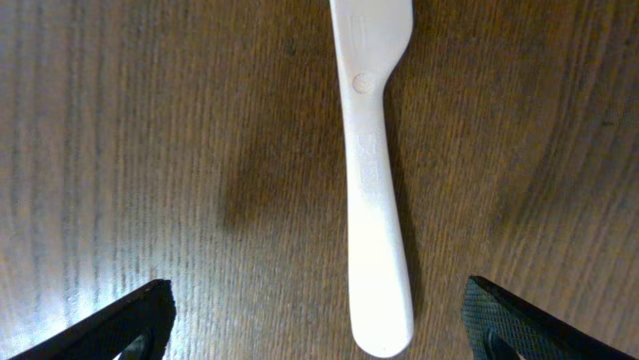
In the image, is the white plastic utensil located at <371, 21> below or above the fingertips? above
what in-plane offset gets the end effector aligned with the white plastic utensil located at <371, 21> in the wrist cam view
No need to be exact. right: 15mm / up: 72mm
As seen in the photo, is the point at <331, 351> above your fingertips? no
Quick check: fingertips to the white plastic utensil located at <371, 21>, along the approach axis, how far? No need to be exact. 30mm
